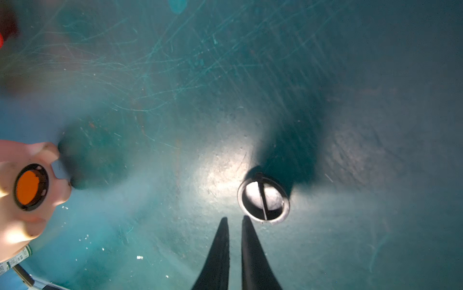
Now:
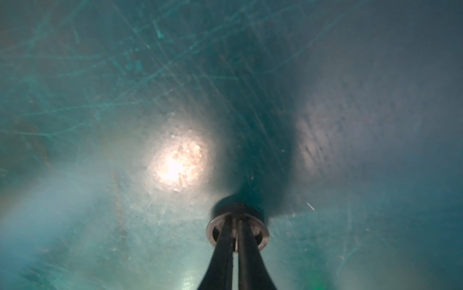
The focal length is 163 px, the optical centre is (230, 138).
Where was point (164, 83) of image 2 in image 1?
[215, 72]
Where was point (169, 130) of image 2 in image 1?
[216, 106]
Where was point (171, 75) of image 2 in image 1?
[220, 66]
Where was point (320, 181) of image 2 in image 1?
[336, 151]
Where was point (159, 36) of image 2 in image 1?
[215, 43]
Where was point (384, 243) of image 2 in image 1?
[423, 233]
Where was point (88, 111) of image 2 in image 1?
[170, 94]
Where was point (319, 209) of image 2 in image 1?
[339, 182]
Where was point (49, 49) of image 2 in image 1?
[157, 58]
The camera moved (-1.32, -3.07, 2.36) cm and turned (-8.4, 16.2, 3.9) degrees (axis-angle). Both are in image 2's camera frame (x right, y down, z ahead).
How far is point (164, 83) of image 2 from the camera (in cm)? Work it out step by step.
Match in image 1: (215, 72)
Lens distortion: small, but non-square pixels can throw off triangulation
Depth ~ 6.6 cm
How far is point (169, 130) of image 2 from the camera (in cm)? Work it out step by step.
Match in image 1: (216, 106)
Lens distortion: small
Corrected for the turn = (216, 106) rotated by (8.4, -16.2, -3.9) degrees = (162, 80)
Parallax in y = 80 - 130 = -50 px
Pixels from centre = 80 - 138 = -58 px
Depth = (focal length * move down - pixels from centre * move ahead) / parallax = (163 * (-3.07) - (-58) * 2.36) / (-50) = (-500.41 - (-136.88)) / (-50) = -363.53 / (-50) = 7.3 cm
